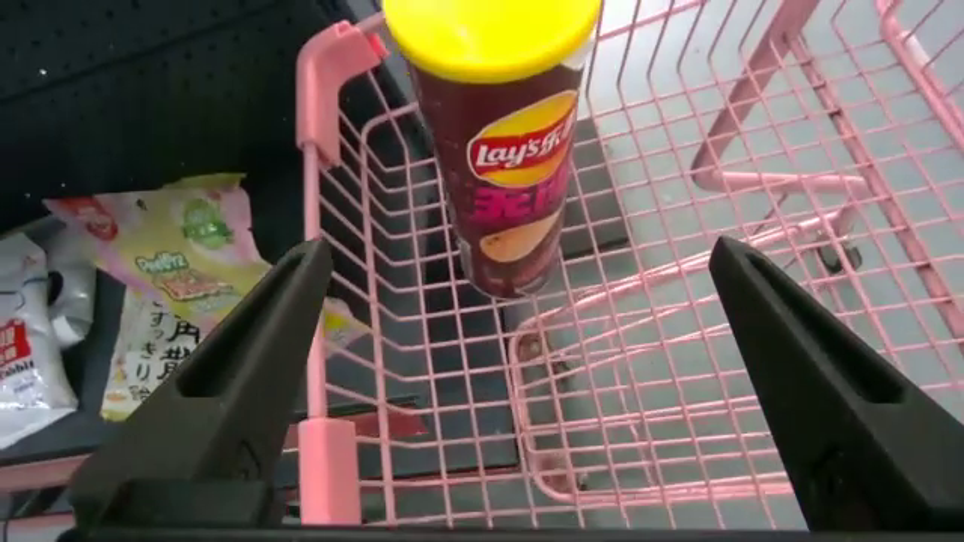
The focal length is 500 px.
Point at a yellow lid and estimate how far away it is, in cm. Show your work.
Location: (473, 39)
Edges: (396, 41), (585, 41)
Span in the image = 585 - 396 = 189 px
Real span ≈ 5.8 cm
Depth = focal length · real span / span in the image = 500 · 5.8 / 189 = 15.3 cm
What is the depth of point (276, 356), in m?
0.091
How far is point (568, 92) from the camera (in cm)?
17.2
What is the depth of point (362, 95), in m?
0.472
